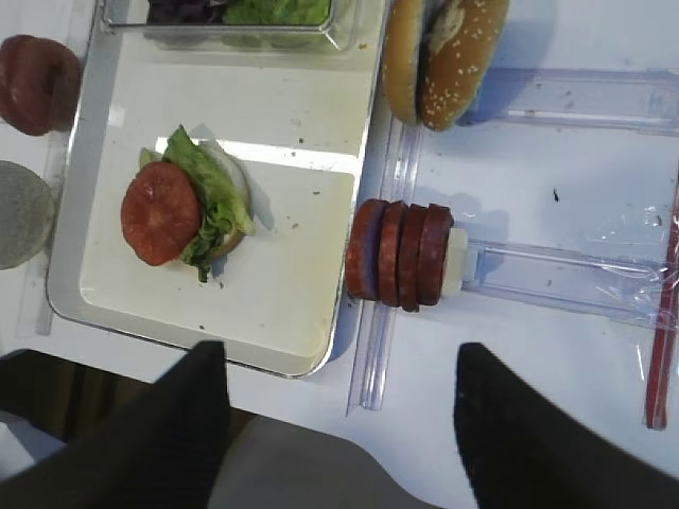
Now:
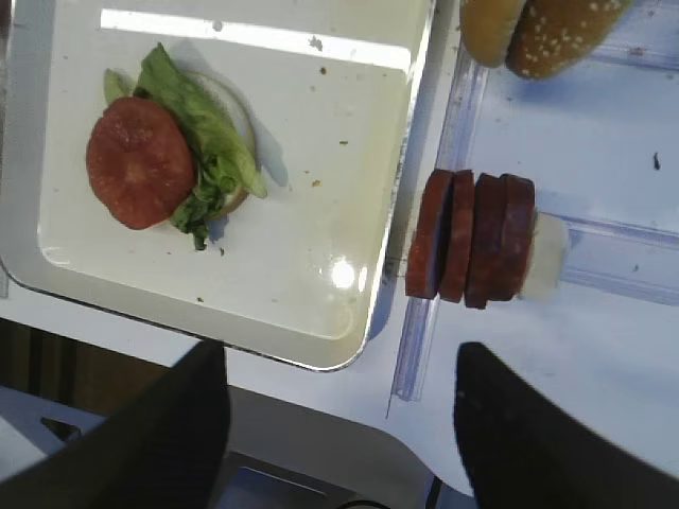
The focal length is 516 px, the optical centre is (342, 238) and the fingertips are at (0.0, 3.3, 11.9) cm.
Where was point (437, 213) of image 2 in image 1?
[369, 225]
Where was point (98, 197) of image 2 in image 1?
[127, 242]
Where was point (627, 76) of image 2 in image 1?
[526, 132]
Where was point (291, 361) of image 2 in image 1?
[268, 369]
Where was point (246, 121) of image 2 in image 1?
[243, 180]
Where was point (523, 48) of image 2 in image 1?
[425, 106]
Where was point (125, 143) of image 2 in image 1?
[150, 196]
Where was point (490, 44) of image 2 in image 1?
[403, 104]
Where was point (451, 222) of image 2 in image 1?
[381, 234]
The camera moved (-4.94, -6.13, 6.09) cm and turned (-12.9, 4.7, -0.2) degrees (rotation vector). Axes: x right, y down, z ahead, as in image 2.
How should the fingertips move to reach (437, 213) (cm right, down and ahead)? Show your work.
Same point in image 1: (369, 225)
Lens distortion: small
With the camera's turn undone = (369, 225) rotated by (12.9, -4.7, 0.2) degrees = (327, 106)
Shift in x = 327 − 437 = -110 px
Pixels from centre = 327 − 342 = -15 px
Depth = (focal length × move right − pixels from centre × move ahead) ÷ shift = (516 × (-4.94) − (-15) × 6.09) ÷ (-110) = (-2549.04 − (-91.35)) ÷ (-110) = -2457.69 ÷ (-110) = 22.3 cm
Right of the camera = (x − centre x) × depth ÷ focal length = (437 − 342) × 22.3 ÷ 516 = 4.1 cm
Down from the camera = (y − centre y) × depth ÷ focal length = (213 − 238) × 22.3 ÷ 516 = -1.1 cm
From the fingertips = (right, down, depth) − fingertips = (4.1, -1.1, 22.3) − (0.0, 3.3, 11.9) = (4.1, -4.4, 10.4) cm
If I closed now, would that point be between the fingertips? no
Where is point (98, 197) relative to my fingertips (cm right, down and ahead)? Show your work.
Same point in image 1: (127, 242)
Lens distortion: small
With the camera's turn undone = (127, 242) rotated by (12.9, -4.7, 0.2) degrees = (69, 121)
Shift in y = 121 − 197 = -76 px
Pixels from centre = 121 − 238 = -117 px
Depth = (focal length × move down − pixels from centre × move ahead) ÷ shift = (516 × (-6.13) − (-117) × 6.09) ÷ (-76) = (-3163.08 − (-712.53)) ÷ (-76) = -2450.55 ÷ (-76) = 32.2 cm
Right of the camera = (x − centre x) × depth ÷ focal length = (98 − 342) × 32.2 ÷ 516 = -15.2 cm
Down from the camera = (y − centre y) × depth ÷ focal length = (197 − 238) × 32.2 ÷ 516 = -2.6 cm
From the fingertips = (right, down, depth) − fingertips = (-15.2, -2.6, 32.2) − (0.0, 3.3, 11.9) = (-15.2, -5.9, 20.3) cm
If I closed now, would that point be between the fingertips? no
